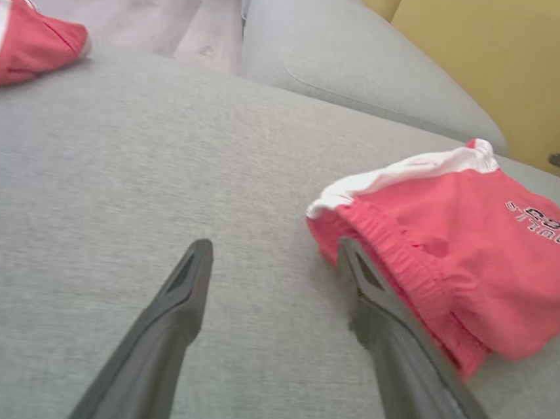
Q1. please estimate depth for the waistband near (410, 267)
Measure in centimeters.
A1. 15.5 cm.

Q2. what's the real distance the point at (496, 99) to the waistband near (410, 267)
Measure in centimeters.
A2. 86.9 cm.

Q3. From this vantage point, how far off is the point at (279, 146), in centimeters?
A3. 27.4 cm.

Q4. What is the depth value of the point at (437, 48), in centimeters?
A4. 109.3 cm.

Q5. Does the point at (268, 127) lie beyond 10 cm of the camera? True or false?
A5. True.

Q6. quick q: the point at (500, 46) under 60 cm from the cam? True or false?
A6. False.

